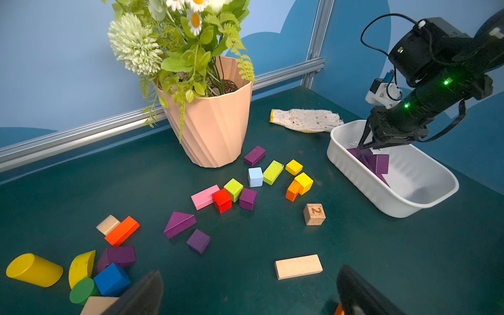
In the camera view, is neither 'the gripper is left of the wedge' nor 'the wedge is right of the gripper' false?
no
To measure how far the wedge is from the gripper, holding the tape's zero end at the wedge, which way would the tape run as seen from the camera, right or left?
right
